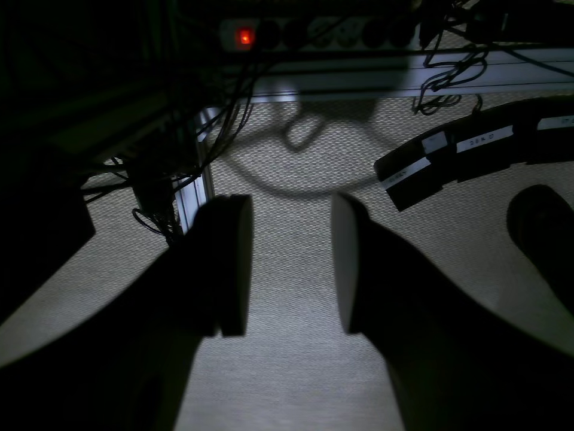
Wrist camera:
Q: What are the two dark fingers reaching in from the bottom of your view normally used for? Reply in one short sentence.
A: They are normally used for gripping and holding objects.
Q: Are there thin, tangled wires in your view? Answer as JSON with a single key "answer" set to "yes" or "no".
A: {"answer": "yes"}
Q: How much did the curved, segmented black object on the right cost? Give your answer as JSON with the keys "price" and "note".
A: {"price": null, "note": "The photo doesn't show what it cost, so I can't tell."}
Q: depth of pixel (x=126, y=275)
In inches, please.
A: around 33.0 inches
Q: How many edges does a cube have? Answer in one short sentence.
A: A cube has twelve edges.
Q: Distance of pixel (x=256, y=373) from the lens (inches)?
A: around 38.3 inches
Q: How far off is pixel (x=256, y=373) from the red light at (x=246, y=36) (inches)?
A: around 34.5 inches
